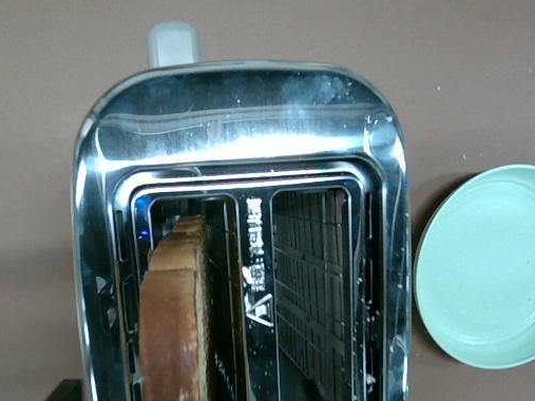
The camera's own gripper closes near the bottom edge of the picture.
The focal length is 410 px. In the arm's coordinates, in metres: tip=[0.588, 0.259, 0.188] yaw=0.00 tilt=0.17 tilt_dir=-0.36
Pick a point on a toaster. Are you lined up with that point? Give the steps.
Toaster: at (282, 152)
Going straight down, the gripper lands at: (190, 391)
Error right in the picture ≈ 0.043 m
Error up in the picture ≈ 0.095 m
Picture right, in the arm's axes = (cos(yaw), sin(yaw)) = (cos(0.00), sin(0.00)) = (1.000, 0.000)
Picture up, in the arm's axes = (-sin(yaw), cos(yaw)) = (0.000, 1.000)
Move = error right × picture right + error up × picture up = 0.043 × (1.000, 0.000) + 0.095 × (0.000, 1.000) = (0.043, 0.095) m
New position = tip + move = (0.588, 0.259) + (0.043, 0.095) = (0.631, 0.354) m
Length of the move = √(0.043² + 0.095²) = 0.104 m
Lined up (within 0.02 m)? 0.104 ≥ 0.02, so no
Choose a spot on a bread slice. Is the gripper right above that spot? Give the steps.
Bread slice: at (174, 294)
Going straight down, the gripper lands at: (190, 391)
Error right in the picture ≈ -0.006 m
Error up in the picture ≈ 0.047 m
Picture right, in the arm's axes = (cos(yaw), sin(yaw)) = (cos(0.00), sin(0.00)) = (1.000, 0.000)
Picture up, in the arm's axes = (-sin(yaw), cos(yaw)) = (0.000, 1.000)
Move = error right × picture right + error up × picture up = -0.006 × (1.000, 0.000) + 0.047 × (0.000, 1.000) = (-0.006, 0.047) m
New position = tip + move = (0.588, 0.259) + (-0.006, 0.047) = (0.582, 0.306) m
Length of the move = √((-0.006)² + 0.047²) = 0.047 m
Lined up (within 0.02 m)? 0.047 ≥ 0.02, so no
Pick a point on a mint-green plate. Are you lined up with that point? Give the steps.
Mint-green plate: at (483, 252)
Going straight down, the gripper lands at: (190, 391)
Error right in the picture ≈ 0.311 m
Error up in the picture ≈ 0.005 m
Picture right, in the arm's axes = (cos(yaw), sin(yaw)) = (cos(0.00), sin(0.00)) = (1.000, 0.000)
Picture up, in the arm's axes = (-sin(yaw), cos(yaw)) = (0.000, 1.000)
Move = error right × picture right + error up × picture up = 0.311 × (1.000, 0.000) + 0.005 × (0.000, 1.000) = (0.311, 0.005) m
New position = tip + move = (0.588, 0.259) + (0.311, 0.005) = (0.899, 0.264) m
Length of the move = √(0.311² + 0.005²) = 0.311 m
Lined up (within 0.02 m)? 0.311 ≥ 0.02, so no
